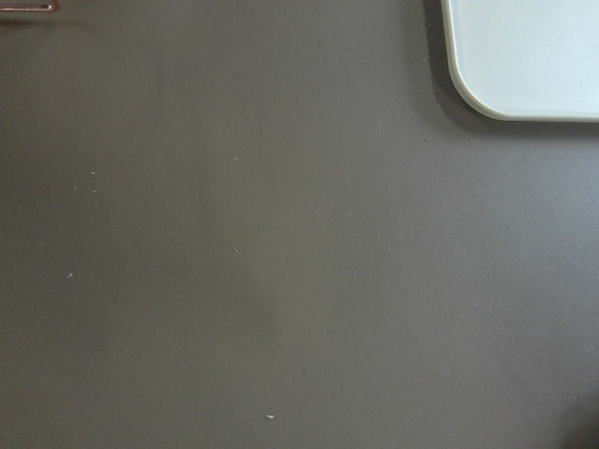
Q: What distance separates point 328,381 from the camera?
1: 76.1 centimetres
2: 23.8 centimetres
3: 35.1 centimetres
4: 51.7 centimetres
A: 2
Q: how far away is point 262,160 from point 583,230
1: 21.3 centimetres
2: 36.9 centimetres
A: 1
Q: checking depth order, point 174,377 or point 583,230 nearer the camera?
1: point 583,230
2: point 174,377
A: 2
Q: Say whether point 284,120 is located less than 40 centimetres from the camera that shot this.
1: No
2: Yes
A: 2
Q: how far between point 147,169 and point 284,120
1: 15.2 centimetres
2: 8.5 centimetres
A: 2
